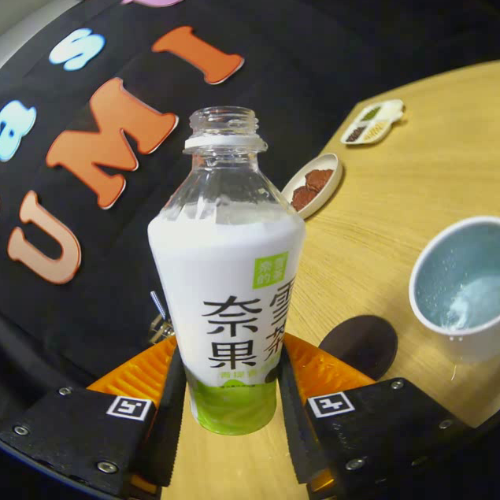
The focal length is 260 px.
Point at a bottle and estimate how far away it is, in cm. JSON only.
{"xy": [227, 280], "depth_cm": 7.9}
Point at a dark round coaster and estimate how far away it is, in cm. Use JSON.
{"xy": [359, 344], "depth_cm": 20.5}
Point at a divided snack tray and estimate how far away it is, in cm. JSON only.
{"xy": [373, 122], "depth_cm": 45.3}
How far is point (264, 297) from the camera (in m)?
0.085
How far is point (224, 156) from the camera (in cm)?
8.8
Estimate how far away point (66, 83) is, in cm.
56.0
